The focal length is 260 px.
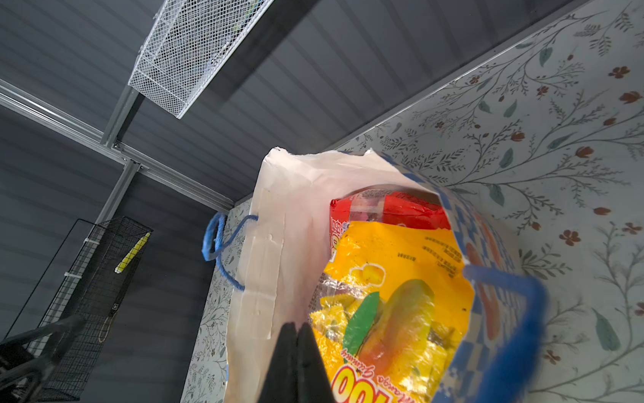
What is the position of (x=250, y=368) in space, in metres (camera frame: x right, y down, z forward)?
(-0.069, 0.147, 0.244)

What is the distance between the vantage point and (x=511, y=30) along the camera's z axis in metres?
0.490

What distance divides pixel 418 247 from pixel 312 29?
444 mm

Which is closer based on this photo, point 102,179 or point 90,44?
point 90,44

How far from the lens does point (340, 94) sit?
0.610 m

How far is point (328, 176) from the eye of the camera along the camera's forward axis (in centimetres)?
31.8

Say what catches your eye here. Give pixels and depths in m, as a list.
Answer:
- red packet [388, 208]: 0.280 m

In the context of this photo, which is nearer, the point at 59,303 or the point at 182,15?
the point at 182,15

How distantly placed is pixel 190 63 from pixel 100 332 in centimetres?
61.5

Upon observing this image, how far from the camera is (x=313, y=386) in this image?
0.066 meters

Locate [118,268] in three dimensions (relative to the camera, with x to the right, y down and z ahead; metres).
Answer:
(-0.499, 0.153, 0.588)

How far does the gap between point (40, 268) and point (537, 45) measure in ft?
3.722

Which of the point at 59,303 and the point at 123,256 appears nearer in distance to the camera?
the point at 59,303

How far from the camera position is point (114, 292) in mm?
583

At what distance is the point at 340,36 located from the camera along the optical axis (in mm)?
498

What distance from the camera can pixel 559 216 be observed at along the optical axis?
34.0cm

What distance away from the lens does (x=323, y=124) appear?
2.254 ft

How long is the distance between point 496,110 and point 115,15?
2.392 feet
